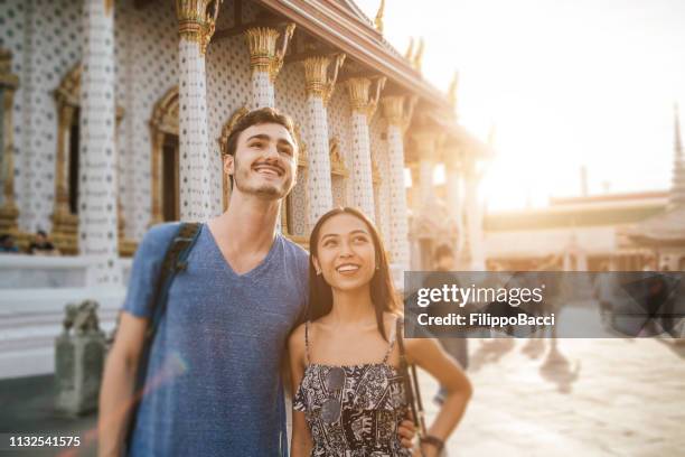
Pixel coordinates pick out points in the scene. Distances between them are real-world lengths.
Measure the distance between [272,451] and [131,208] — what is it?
21.3 feet

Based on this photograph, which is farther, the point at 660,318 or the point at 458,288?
the point at 660,318

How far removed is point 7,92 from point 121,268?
8.43 ft

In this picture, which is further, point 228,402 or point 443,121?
point 443,121

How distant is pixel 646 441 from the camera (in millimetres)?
3842

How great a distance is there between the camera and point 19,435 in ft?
9.44

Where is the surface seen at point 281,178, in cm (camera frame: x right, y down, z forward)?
(-20, -16, 186)

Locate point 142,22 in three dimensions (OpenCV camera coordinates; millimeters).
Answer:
(-2763, -2840, 7957)

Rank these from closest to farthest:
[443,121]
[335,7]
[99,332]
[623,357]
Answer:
[99,332] → [335,7] → [623,357] → [443,121]

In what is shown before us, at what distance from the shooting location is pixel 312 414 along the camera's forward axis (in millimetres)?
1810

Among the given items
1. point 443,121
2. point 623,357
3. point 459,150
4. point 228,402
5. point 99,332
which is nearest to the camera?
point 228,402

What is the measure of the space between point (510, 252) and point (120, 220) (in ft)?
68.9

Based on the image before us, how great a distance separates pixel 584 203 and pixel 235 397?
29.5m

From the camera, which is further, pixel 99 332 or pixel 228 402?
pixel 99 332

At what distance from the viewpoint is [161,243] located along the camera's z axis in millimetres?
1695

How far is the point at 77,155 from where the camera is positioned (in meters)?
7.39

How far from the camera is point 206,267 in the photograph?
1.75 metres

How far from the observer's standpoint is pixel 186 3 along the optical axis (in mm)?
6312

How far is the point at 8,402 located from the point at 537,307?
11.1 ft

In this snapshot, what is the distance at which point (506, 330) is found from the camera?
3.62 m

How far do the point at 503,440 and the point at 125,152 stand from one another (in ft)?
20.2

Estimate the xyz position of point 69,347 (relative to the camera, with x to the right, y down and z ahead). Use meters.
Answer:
(-1.70, 0.74, 3.59)

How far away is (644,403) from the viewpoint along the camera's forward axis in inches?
194
